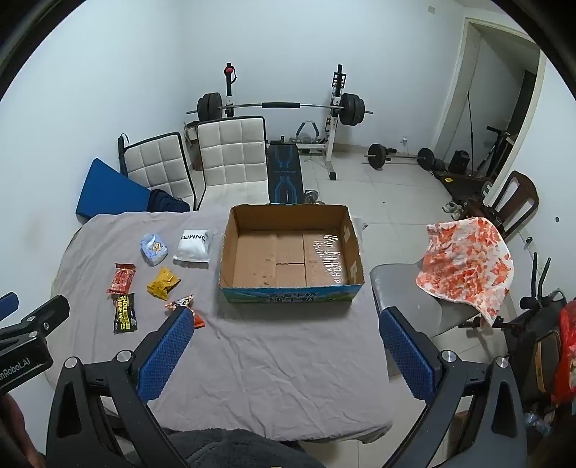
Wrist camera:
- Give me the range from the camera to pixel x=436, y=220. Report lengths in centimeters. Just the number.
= 185.7
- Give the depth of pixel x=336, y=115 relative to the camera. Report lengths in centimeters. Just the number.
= 185.4
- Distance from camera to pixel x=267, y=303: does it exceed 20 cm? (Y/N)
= Y
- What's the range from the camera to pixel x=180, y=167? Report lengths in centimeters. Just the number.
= 115.0
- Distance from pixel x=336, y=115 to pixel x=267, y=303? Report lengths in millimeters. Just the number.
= 1971
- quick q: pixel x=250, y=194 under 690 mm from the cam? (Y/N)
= N
